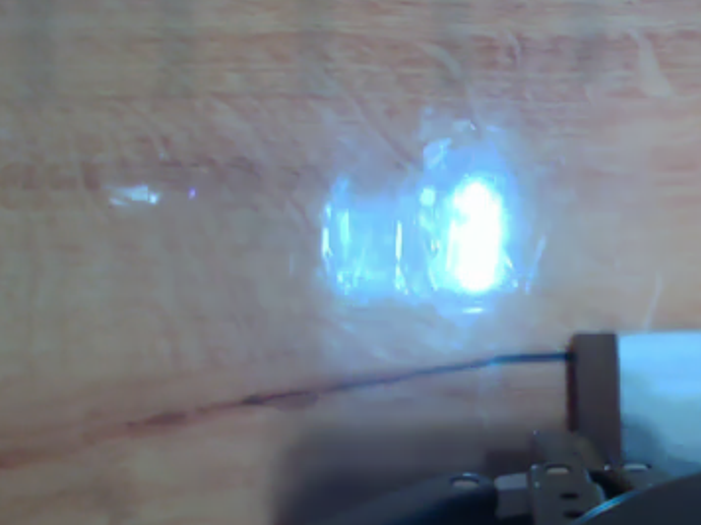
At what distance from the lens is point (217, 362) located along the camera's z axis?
28.5 centimetres

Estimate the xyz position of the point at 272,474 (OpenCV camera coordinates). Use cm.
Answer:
(-2.4, 6.6, 28.0)

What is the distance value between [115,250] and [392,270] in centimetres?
8.9

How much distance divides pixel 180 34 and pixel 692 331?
0.19 meters

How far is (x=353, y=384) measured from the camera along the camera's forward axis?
11.09 inches

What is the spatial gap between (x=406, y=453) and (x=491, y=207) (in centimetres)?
8.3

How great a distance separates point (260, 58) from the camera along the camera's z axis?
0.962ft

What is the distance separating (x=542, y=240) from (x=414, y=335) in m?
0.05

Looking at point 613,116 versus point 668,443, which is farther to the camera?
point 613,116

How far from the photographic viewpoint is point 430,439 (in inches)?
10.97

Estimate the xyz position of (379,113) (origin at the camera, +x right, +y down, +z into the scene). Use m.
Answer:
(0.009, -0.049, 0.289)

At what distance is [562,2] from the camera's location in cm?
29.0

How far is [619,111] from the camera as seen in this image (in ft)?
0.94

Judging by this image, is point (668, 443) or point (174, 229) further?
point (174, 229)

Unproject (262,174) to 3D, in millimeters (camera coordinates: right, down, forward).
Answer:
(-28, -29, 289)

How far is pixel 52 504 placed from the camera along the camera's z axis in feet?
0.93

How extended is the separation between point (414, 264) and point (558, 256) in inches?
1.82

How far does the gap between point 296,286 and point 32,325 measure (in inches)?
3.28

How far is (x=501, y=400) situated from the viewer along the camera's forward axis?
10.96 inches

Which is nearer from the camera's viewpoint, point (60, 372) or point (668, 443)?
point (668, 443)

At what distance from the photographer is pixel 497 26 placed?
29.0 centimetres
